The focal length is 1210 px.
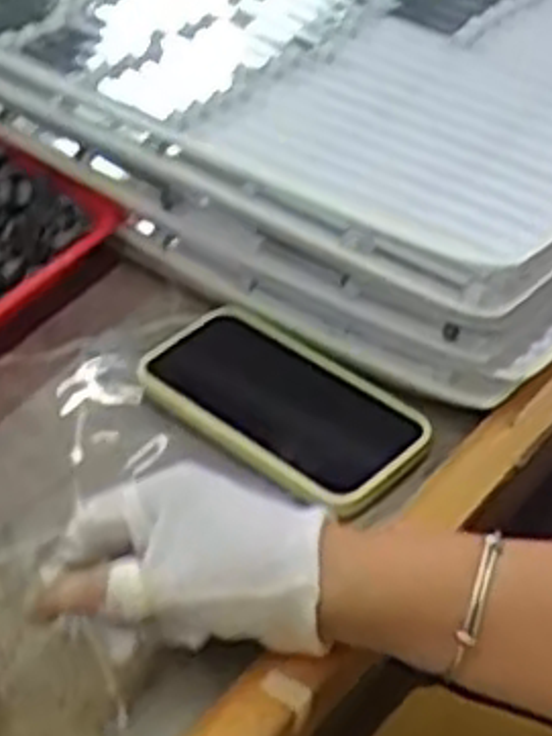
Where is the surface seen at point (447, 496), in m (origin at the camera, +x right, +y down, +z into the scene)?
(0.080, 0.060, 0.566)

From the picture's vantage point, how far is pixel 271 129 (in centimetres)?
69.4

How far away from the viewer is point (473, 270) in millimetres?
590

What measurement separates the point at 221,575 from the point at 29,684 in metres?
0.116

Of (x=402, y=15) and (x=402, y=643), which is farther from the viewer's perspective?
(x=402, y=15)

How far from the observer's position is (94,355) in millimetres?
665

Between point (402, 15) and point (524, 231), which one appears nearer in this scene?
point (524, 231)

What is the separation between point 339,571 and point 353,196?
9.60 inches

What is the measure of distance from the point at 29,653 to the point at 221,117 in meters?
0.325

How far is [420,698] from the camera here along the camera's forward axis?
0.574 metres

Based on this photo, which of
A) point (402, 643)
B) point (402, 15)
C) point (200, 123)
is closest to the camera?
point (402, 643)

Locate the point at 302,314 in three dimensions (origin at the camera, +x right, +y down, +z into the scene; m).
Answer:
(0.014, -0.028, 0.662)

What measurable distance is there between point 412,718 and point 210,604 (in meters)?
0.161

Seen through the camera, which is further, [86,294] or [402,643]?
[86,294]

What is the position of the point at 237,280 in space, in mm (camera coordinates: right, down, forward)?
(-22, -48, 683)

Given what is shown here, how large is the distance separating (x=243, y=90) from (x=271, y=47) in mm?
48

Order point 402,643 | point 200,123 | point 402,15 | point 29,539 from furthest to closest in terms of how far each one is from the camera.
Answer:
point 402,15 > point 200,123 > point 29,539 > point 402,643

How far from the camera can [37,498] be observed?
60.5 cm

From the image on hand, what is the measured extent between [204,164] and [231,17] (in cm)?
15.8

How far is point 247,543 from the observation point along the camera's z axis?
0.467 metres

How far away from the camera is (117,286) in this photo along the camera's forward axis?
721 mm

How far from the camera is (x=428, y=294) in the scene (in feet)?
1.942

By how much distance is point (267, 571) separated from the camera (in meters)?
0.456
